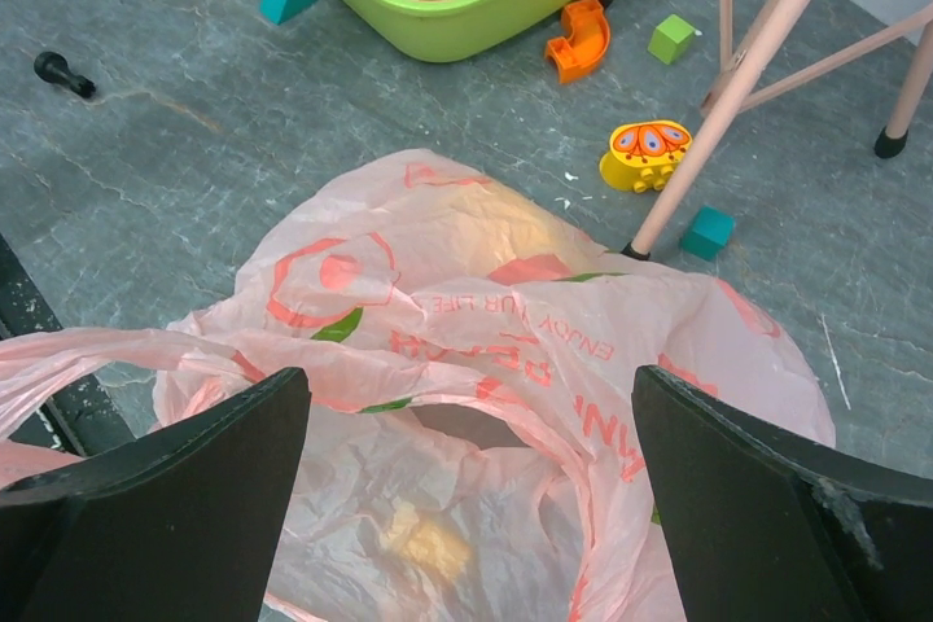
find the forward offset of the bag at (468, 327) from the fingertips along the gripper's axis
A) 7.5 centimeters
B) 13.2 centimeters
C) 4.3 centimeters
A) 7.5 centimeters
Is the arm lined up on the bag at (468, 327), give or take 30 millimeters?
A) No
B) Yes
A) No
